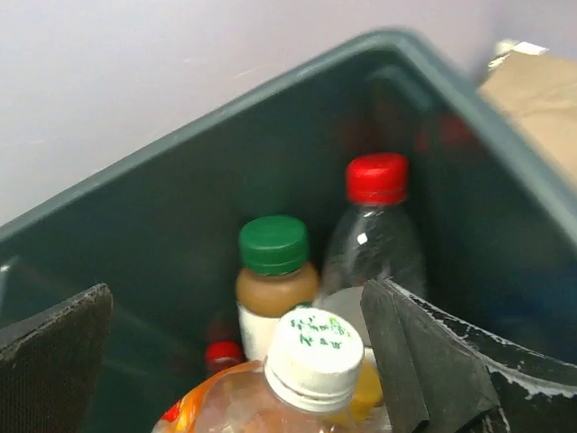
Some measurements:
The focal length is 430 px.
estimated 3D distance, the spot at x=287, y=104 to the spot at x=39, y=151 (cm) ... 18
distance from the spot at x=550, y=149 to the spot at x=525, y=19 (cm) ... 19
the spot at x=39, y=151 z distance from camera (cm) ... 27
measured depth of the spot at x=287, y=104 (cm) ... 21
